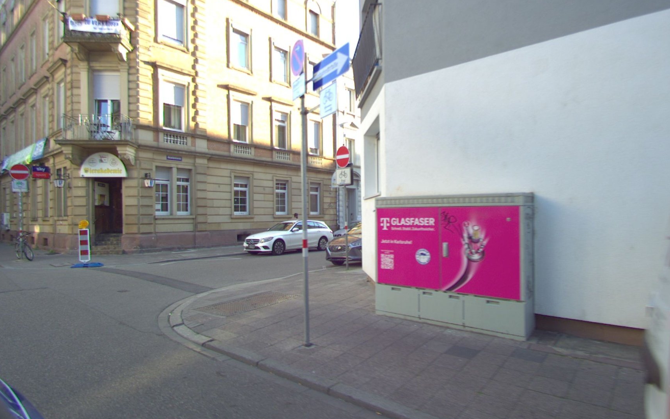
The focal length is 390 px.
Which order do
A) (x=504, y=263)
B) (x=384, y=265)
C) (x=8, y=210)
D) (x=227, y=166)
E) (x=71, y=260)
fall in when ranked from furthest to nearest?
(x=8, y=210) → (x=227, y=166) → (x=71, y=260) → (x=384, y=265) → (x=504, y=263)

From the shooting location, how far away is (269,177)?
2194 centimetres

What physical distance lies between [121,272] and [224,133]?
10.1 m

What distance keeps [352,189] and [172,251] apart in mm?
14209

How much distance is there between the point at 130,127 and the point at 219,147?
4.35 metres

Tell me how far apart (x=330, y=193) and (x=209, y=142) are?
9390mm

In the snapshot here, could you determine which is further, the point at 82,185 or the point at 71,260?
the point at 82,185

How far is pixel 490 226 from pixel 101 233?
17.4 metres

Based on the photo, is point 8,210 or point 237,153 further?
point 8,210

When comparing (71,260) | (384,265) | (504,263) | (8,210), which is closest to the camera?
(504,263)

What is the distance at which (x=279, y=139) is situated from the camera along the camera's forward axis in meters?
23.1

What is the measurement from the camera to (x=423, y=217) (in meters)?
5.12

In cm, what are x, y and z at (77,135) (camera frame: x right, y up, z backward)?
(-1065, 295, -1591)

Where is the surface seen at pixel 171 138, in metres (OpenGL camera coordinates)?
(-7.34, 3.09, -17.40)

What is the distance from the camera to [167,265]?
1345 centimetres

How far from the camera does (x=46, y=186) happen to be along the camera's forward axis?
19335 millimetres

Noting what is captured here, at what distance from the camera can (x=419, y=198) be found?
518 cm

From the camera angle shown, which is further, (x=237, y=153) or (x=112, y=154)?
(x=237, y=153)

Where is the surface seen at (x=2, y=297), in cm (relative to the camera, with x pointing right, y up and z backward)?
(-631, -163, -728)

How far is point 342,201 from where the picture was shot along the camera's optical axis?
2667cm

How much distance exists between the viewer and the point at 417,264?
5.17m

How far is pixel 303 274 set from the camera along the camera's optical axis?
34.0ft

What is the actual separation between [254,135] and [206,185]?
4.14 m
